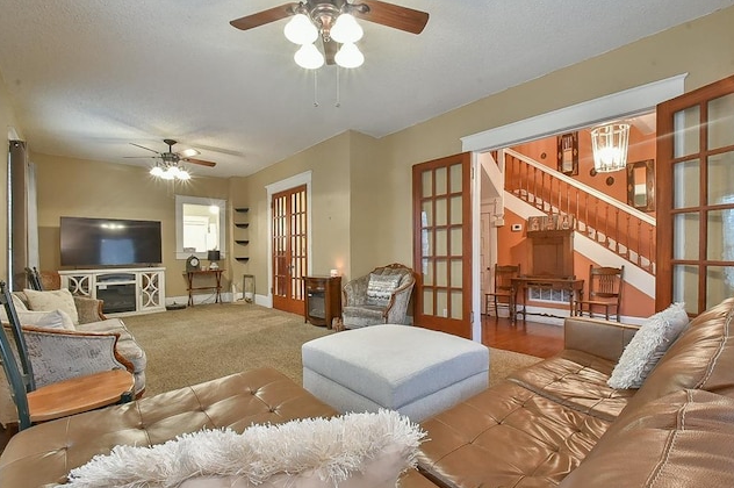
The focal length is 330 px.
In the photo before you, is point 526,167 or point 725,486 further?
point 526,167

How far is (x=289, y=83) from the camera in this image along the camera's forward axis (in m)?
3.29

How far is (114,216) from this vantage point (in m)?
6.11

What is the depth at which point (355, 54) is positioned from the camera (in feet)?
6.68

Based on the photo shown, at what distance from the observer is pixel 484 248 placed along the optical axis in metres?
6.06

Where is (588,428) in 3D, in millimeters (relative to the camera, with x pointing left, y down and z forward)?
(-852, 709, 1282)

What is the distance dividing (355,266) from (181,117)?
2858 mm

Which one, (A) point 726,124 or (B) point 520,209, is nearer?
(A) point 726,124

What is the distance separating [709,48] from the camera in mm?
2337

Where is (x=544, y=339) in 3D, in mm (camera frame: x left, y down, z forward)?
(-2208, 1195, 4152)

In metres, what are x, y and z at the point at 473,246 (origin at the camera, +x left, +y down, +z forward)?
(-1.20, 0.03, 3.76)

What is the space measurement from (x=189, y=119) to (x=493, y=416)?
445 cm

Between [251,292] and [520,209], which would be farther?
[251,292]

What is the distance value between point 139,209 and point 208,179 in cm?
142

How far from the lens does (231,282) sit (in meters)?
7.34

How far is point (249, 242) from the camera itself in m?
7.35

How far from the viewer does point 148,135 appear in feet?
15.3

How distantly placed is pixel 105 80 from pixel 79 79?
227 mm

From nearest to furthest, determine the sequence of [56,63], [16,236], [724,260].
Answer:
1. [724,260]
2. [56,63]
3. [16,236]

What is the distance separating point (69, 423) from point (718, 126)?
12.6 ft

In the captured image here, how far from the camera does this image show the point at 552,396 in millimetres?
1533

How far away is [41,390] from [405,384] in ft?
6.17

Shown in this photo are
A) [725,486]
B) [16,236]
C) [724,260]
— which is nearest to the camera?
[725,486]
